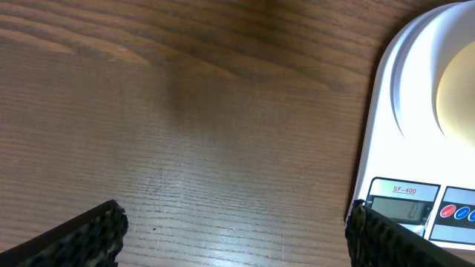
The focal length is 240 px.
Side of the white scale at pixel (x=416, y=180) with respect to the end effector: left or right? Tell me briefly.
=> I'm going with right.
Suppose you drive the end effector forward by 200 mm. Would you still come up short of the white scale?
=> Nope.
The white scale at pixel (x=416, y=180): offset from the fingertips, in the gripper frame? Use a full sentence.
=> It's 159 mm right, 59 mm down and 103 mm forward in the gripper's frame.
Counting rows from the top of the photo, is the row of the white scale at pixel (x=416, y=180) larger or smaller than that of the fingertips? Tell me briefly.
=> The row number is smaller for the white scale at pixel (x=416, y=180).
